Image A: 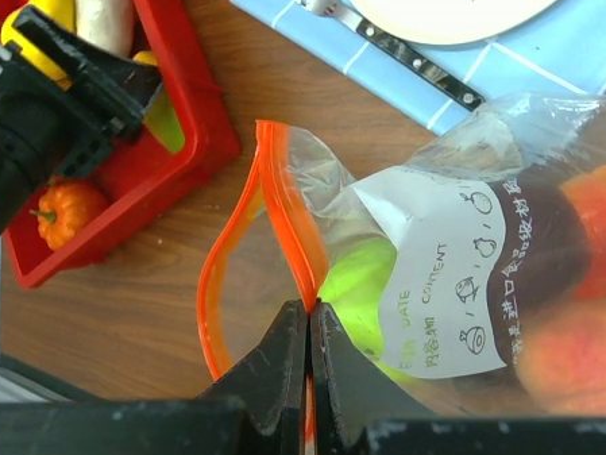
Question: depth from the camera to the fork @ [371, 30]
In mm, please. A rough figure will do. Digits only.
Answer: 398

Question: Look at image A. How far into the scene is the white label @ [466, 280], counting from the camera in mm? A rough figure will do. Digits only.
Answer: 184

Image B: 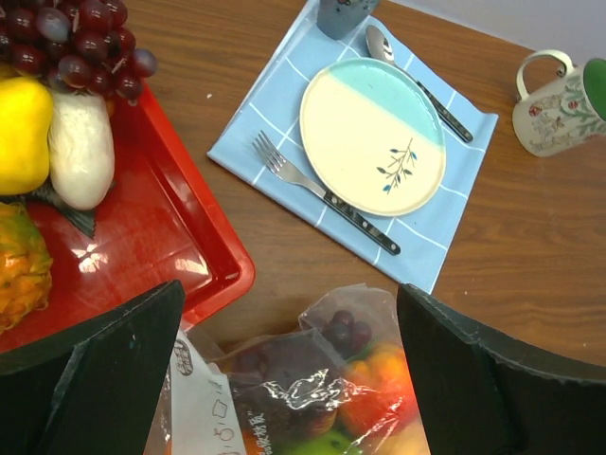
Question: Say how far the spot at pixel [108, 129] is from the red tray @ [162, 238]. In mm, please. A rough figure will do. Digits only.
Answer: 107

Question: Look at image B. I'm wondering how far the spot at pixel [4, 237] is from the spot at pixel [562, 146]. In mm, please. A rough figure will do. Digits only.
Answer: 662

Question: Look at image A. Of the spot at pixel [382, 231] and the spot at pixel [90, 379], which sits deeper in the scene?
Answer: spot at pixel [90, 379]

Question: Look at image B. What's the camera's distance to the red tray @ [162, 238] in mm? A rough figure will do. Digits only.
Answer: 354

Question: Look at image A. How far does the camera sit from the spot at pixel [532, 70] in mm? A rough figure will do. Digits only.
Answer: 345

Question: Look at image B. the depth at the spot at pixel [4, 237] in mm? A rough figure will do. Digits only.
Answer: 238

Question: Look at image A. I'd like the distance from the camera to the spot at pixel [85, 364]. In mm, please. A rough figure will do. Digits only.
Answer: 622

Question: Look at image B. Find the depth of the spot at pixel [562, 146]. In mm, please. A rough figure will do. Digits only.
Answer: 541

